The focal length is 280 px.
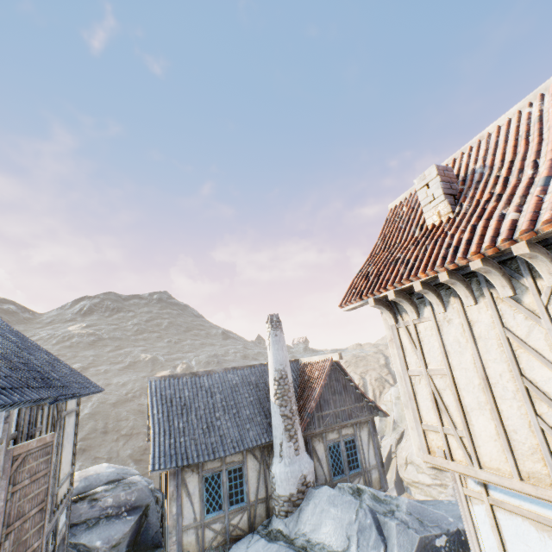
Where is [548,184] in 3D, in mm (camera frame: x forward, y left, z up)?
(3463, -3425, 1152)

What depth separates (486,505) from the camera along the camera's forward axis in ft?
14.6

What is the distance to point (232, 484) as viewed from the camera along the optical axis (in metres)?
10.4

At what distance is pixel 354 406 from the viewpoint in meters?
12.8

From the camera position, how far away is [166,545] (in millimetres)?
9781

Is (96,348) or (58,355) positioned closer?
(58,355)

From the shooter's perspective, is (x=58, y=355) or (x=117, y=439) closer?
(x=117, y=439)

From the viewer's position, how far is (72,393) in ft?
17.4

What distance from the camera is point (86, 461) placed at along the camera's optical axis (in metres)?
30.1

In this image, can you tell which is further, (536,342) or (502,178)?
(502,178)

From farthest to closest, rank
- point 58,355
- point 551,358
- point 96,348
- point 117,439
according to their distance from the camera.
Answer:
point 96,348 → point 58,355 → point 117,439 → point 551,358

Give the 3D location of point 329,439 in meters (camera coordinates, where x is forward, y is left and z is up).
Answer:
(11.99, -2.34, -7.10)

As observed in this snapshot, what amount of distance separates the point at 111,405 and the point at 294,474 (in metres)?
42.5

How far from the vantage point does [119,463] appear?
30.8 metres

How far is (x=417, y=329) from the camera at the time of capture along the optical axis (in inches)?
198

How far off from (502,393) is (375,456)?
441 inches

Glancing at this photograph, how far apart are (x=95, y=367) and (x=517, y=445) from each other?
69833 millimetres

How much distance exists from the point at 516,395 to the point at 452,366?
2.87 feet

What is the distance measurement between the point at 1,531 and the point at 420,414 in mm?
6549

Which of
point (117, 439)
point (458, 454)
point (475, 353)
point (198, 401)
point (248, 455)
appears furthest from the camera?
point (117, 439)

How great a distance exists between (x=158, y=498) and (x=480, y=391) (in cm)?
1317

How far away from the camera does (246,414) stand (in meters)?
11.9

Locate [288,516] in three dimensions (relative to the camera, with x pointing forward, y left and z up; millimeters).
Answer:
(9703, -440, -8445)
